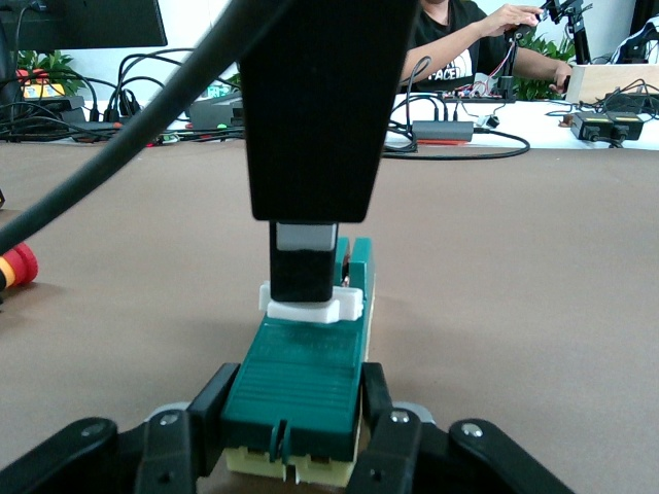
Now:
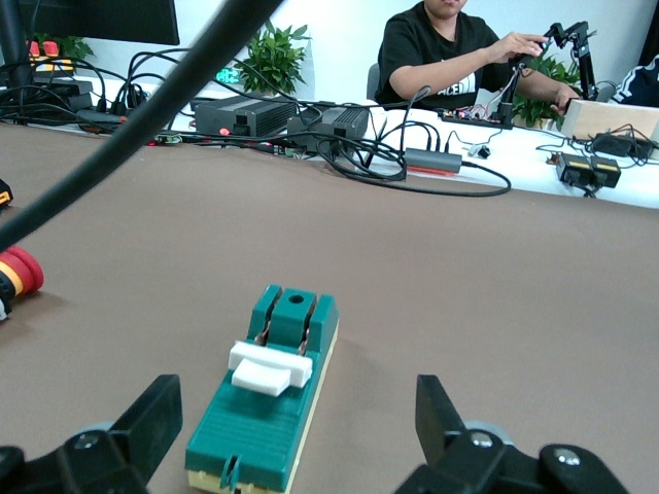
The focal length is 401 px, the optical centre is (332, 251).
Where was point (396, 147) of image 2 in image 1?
[403, 122]
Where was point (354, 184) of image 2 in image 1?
hidden
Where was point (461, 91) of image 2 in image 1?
[458, 75]
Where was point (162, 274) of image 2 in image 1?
[171, 255]
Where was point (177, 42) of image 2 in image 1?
[165, 43]
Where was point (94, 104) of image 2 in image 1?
[86, 117]
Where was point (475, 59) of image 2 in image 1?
[468, 33]
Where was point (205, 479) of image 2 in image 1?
[247, 458]
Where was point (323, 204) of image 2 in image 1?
hidden
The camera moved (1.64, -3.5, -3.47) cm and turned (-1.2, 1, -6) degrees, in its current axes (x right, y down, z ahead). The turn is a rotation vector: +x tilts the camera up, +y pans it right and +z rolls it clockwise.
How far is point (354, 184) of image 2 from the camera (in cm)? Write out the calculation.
In image 1: hidden, so can't triangulate
Depth by eye: about 56.0 cm
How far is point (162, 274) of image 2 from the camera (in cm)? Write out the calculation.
In image 1: (171, 255)
Lens distortion: small
With the camera's turn undone = (171, 255) rotated by (1.2, -1, 6) degrees = (164, 229)
Parallax in y = 229 - 274 = -45 px
Pixels from centre = 229 - 251 = -22 px
Depth = (focal length * move down - pixels from centre * move ahead) / parallax = (401 * (-3.5) - (-22) * (-3.47)) / (-45) = (-1403.5 - 76.34) / (-45) = -1479.84 / (-45) = 32.9 cm
